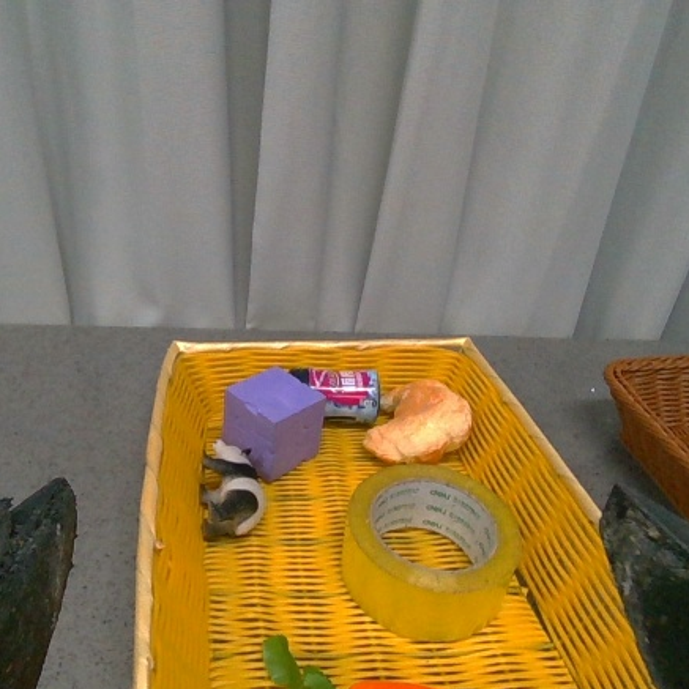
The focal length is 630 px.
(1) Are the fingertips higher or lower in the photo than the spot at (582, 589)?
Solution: Higher.
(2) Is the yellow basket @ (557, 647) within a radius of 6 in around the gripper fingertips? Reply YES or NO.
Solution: NO.
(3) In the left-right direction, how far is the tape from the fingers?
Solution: Right by 3.1 in.
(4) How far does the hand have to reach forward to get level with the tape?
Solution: 6.9 in.
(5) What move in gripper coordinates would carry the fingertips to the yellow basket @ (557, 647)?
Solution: Right by 6.5 in, down by 10.5 in, forward by 6.9 in.
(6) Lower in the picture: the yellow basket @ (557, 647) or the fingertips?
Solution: The yellow basket @ (557, 647).
